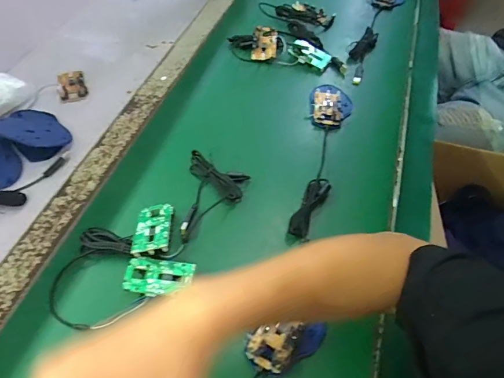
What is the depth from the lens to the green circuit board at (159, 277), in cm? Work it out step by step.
Opposite edges: (126, 269), (192, 277)
Physical size across the line of sight ≈ 7.9 cm
Size in pixels = √((192 − 126)² + (277 − 269)²) = 66 px
Focal length ≈ 380 px
Depth = focal length × physical size / size in pixels = 380 × 7.9 / 66 = 45.5 cm
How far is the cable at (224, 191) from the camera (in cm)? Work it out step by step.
Opposite edges: (216, 168), (184, 243)
Physical size across the line of sight ≈ 11.3 cm
Size in pixels = √((216 − 184)² + (243 − 168)²) = 82 px
Depth = focal length × physical size / size in pixels = 380 × 11.3 / 82 = 52.4 cm
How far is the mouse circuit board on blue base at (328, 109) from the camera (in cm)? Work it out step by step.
Opposite edges: (330, 84), (330, 130)
Physical size across the line of sight ≈ 7.9 cm
Size in pixels = 130 − 84 = 46 px
Depth = focal length × physical size / size in pixels = 380 × 7.9 / 46 = 65.3 cm
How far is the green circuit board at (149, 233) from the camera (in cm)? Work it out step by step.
Opposite edges: (152, 206), (152, 254)
Physical size across the line of sight ≈ 6.2 cm
Size in pixels = 254 − 206 = 48 px
Depth = focal length × physical size / size in pixels = 380 × 6.2 / 48 = 49.1 cm
